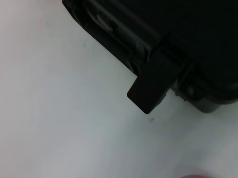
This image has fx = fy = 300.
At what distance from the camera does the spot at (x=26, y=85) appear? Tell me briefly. Roughly 13.9 in from the viewpoint.
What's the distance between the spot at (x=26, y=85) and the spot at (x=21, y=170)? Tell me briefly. I get 3.8 in.
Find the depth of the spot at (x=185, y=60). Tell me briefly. 8.4 in or so.
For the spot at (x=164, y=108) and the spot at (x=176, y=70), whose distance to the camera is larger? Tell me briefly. It would be the spot at (x=164, y=108).
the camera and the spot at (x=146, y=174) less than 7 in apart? No.
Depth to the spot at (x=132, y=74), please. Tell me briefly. Around 13.3 in.
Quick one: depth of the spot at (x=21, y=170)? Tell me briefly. Close to 13.0 in.
